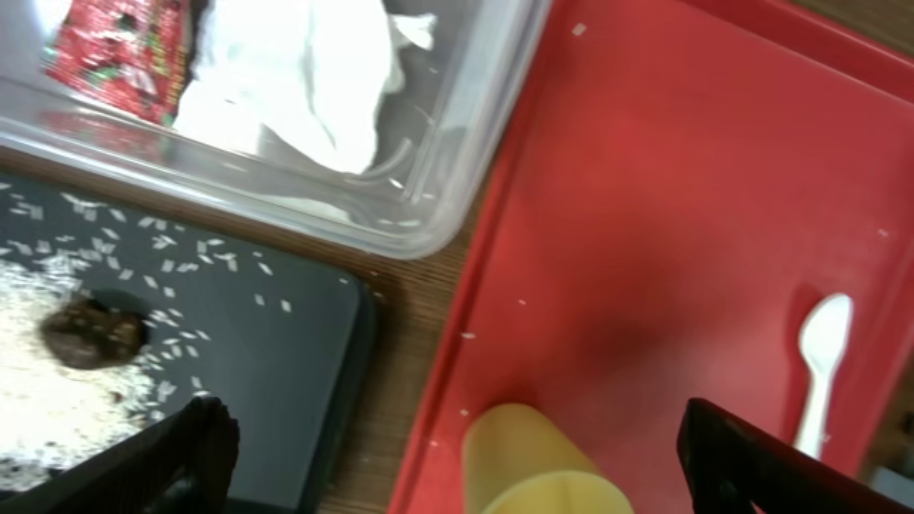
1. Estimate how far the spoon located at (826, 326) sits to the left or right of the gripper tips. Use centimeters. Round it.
right 24 cm
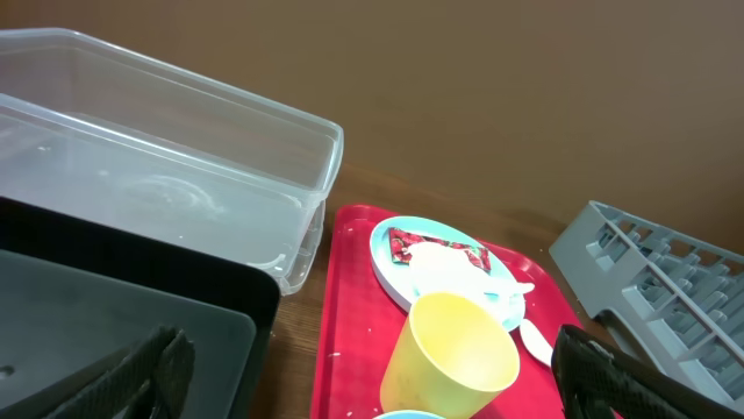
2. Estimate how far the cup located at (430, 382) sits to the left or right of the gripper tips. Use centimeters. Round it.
right 3 cm
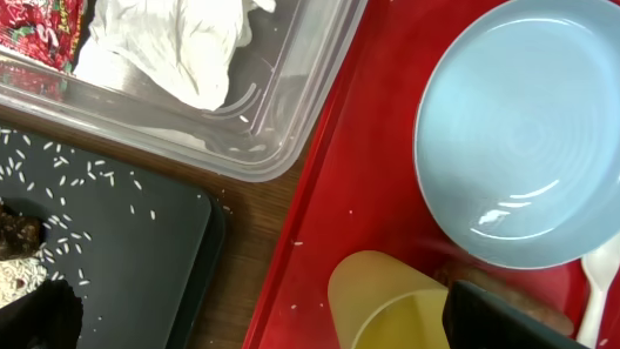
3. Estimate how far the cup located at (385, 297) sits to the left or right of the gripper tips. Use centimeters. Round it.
right 6 cm
